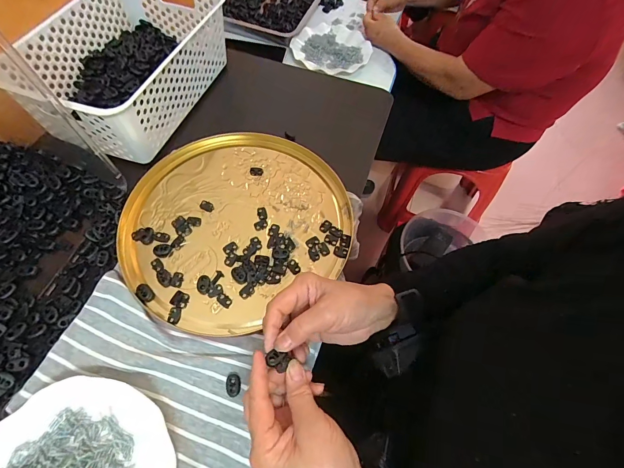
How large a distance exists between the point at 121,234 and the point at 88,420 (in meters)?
0.21

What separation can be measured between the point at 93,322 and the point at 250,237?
0.20 m

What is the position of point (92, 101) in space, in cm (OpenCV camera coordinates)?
(-34.4, -20.8, 53.1)

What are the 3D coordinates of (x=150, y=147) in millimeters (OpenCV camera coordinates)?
(-230, -123, 481)

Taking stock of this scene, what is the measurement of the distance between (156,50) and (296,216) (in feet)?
1.35

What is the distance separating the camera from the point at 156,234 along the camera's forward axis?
0.44 m

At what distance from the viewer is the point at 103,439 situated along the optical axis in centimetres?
32.5

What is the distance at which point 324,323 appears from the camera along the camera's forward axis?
31.1 centimetres

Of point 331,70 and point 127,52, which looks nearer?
point 127,52

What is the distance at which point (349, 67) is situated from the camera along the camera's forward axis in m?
0.78

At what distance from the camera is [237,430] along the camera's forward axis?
34.1 centimetres

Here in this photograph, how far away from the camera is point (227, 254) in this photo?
0.43 metres

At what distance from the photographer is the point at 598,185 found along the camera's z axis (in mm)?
1680

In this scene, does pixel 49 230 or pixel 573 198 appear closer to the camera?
pixel 49 230

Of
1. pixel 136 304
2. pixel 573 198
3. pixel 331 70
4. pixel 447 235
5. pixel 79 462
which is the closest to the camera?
pixel 79 462

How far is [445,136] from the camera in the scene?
0.85 metres

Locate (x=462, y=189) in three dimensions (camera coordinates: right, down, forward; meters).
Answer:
(0.650, -0.192, 1.460)

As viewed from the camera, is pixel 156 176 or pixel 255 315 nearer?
pixel 255 315

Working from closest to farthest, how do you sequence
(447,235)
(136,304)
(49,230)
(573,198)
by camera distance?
1. (136,304)
2. (49,230)
3. (447,235)
4. (573,198)

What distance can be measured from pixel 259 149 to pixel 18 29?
1.150 ft

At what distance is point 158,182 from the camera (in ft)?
1.57

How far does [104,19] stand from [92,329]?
0.51 meters

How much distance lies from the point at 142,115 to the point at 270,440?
0.41 meters
